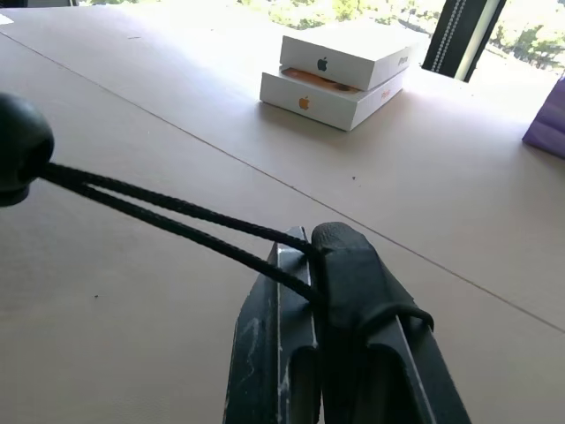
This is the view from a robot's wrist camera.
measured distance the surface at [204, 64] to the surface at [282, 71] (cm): 10.8
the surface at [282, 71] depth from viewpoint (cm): 32.5
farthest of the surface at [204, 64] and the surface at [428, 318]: surface at [204, 64]
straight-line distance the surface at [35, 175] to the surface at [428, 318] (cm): 7.6
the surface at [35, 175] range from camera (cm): 6.3
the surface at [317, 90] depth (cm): 30.4
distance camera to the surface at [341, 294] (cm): 6.6
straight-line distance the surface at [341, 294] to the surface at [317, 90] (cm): 26.9
